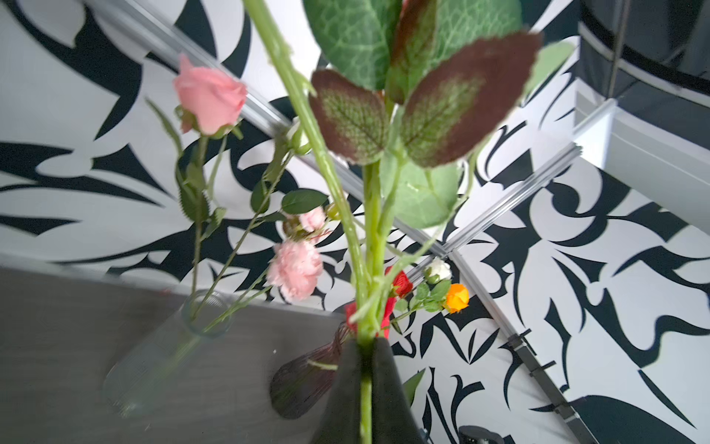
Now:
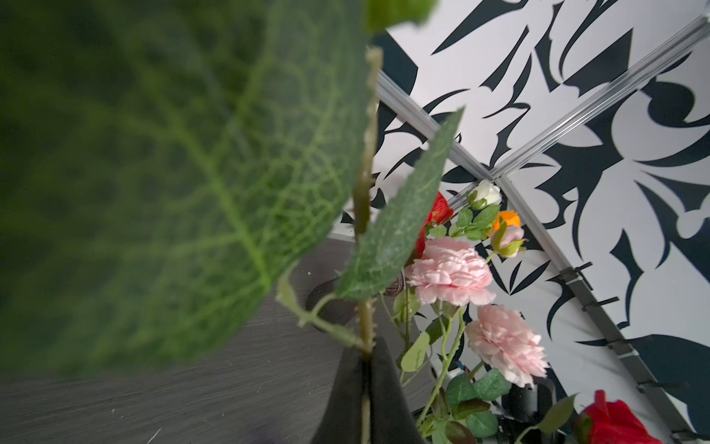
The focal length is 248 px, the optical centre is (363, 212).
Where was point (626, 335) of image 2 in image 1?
[567, 398]
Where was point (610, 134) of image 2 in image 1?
[530, 219]
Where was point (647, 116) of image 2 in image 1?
[552, 207]
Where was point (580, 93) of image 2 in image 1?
[504, 188]
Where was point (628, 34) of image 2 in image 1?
[528, 152]
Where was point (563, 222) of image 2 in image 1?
[505, 292]
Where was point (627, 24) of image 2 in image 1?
[526, 145]
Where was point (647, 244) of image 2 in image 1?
[569, 311]
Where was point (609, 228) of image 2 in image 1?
[540, 297]
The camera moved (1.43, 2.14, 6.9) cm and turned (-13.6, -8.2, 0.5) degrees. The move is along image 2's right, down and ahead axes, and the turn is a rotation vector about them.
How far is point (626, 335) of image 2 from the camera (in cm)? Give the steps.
In image 1: (567, 398)
Lens distortion: small, but non-square pixels can throw off triangulation
Estimated depth: about 54.7 cm
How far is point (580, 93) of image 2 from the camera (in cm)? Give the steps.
In image 1: (504, 188)
Lens distortion: small, but non-square pixels can throw off triangulation
Estimated depth: about 62.3 cm
